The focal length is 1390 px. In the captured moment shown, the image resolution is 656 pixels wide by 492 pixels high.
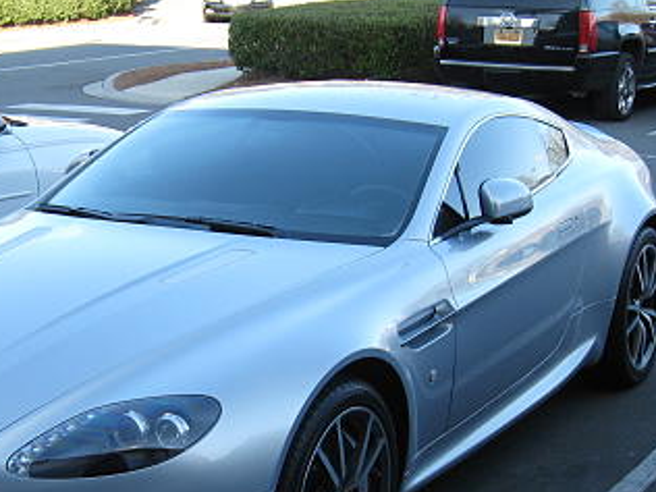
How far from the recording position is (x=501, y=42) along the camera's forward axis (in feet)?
51.9

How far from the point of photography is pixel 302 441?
3.73 metres

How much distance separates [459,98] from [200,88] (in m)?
14.6

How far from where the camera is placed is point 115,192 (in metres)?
5.11

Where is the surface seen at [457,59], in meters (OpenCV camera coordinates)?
(1.45, -2.10, 16.00)

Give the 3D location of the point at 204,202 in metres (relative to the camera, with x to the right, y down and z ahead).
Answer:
(-0.44, -0.15, 4.89)

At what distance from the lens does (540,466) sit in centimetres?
534

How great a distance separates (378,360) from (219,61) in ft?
67.1

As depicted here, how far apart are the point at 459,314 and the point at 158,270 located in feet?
3.31

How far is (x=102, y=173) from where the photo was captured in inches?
208

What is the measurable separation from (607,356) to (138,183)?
2246 millimetres

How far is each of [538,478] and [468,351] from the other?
0.82 meters

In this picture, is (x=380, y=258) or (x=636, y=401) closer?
(x=380, y=258)

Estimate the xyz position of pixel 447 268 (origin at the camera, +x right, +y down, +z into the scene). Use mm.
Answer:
(389, 76, 4602)

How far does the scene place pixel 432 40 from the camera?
18702mm

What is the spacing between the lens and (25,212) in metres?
5.19

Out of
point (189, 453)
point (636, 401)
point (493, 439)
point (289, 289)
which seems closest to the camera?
point (189, 453)

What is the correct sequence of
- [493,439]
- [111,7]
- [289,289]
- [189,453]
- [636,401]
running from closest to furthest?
[189,453] < [289,289] < [493,439] < [636,401] < [111,7]

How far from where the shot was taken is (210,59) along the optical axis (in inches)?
1015

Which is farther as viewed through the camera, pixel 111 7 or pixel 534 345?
pixel 111 7

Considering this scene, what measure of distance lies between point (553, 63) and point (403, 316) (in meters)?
11.9

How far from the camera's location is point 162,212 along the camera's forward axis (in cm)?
488

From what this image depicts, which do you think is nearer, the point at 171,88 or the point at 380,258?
the point at 380,258
